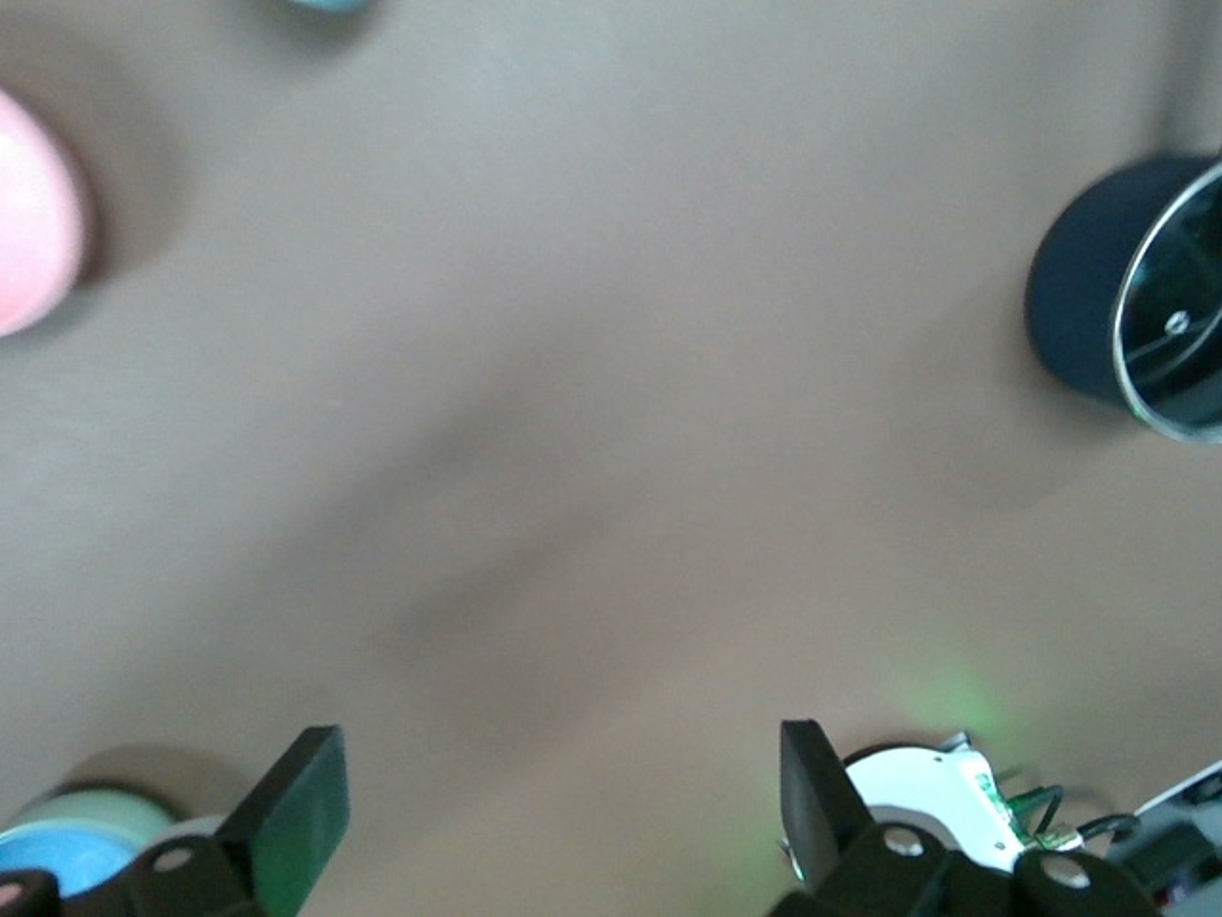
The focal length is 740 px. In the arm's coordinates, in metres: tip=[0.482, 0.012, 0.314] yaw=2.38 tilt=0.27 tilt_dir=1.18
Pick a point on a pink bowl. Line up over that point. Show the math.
Pink bowl: at (29, 209)
Spot straight below the gripper: (540, 373)
Gap right in the picture ≈ -0.263 m
Gap up in the picture ≈ 0.102 m
Picture right, in the arm's axes = (cos(yaw), sin(yaw)) = (cos(2.38), sin(2.38)) = (-0.724, 0.690)
Picture up, in the arm's axes = (-sin(yaw), cos(yaw)) = (-0.690, -0.724)
Move = gap right * picture right + gap up * picture up = -0.263 * (-0.724, 0.690) + 0.102 * (-0.690, -0.724) = (0.120, -0.255) m
Target = tip + move = (0.482, 0.012) + (0.120, -0.255) = (0.602, -0.243) m
Length of the move = sqrt(0.120^2 + (-0.255)^2) = 0.282 m
Already lined up (within 0.02 m)? 0.282 >= 0.02, so no
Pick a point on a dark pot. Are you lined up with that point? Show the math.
Dark pot: at (1137, 297)
Spot straight below the gripper: (540, 373)
Gap right in the picture ≈ 0.338 m
Gap up in the picture ≈ 0.050 m
Picture right, in the arm's axes = (cos(yaw), sin(yaw)) = (cos(2.38), sin(2.38)) = (-0.724, 0.690)
Picture up, in the arm's axes = (-sin(yaw), cos(yaw)) = (-0.690, -0.724)
Move = gap right * picture right + gap up * picture up = 0.338 * (-0.724, 0.690) + 0.050 * (-0.690, -0.724) = (-0.279, 0.197) m
Target = tip + move = (0.482, 0.012) + (-0.279, 0.197) = (0.203, 0.209) m
Length of the move = sqrt((-0.279)^2 + 0.197^2) = 0.342 m
Lined up (within 0.02 m)? 0.342 >= 0.02, so no
